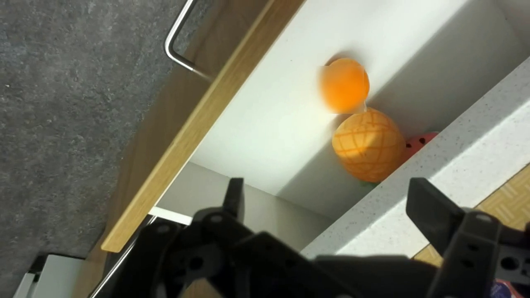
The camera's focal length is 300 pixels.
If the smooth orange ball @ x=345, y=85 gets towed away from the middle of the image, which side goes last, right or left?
left
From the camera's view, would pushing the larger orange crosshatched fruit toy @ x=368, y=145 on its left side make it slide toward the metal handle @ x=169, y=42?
no
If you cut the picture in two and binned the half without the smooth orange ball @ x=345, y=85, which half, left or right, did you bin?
left
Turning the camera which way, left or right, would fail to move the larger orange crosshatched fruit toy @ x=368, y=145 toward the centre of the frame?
left
